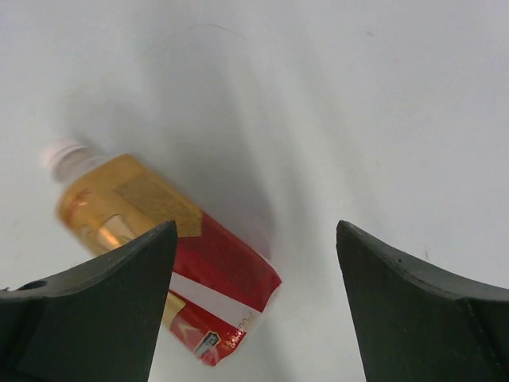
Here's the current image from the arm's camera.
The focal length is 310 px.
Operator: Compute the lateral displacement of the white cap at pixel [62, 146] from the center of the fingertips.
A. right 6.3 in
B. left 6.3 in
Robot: B. left 6.3 in
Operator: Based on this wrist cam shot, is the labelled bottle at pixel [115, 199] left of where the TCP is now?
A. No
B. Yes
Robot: B. Yes
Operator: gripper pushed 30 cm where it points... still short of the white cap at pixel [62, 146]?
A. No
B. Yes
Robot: A. No
